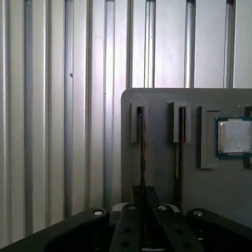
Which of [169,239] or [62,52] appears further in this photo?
[62,52]

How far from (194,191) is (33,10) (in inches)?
9.24

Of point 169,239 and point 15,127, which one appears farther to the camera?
point 15,127

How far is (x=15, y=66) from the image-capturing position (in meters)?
0.20

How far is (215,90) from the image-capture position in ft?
0.64

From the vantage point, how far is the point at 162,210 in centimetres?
10.9

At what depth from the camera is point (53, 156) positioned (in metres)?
0.20

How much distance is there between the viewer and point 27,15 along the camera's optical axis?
20.2 cm

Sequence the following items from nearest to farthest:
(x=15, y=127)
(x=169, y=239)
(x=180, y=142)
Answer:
(x=169, y=239)
(x=180, y=142)
(x=15, y=127)

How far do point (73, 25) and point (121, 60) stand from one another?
0.188 ft

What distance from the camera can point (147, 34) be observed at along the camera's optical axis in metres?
0.20

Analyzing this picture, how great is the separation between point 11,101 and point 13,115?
14 mm

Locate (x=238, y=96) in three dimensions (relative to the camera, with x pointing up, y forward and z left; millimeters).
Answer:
(29, 195, -107)

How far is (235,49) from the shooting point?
0.20 metres

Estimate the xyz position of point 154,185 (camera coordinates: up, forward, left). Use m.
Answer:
(-0.057, 0.198, -0.028)

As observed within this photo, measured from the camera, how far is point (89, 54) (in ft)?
0.66

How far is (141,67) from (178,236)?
0.518ft
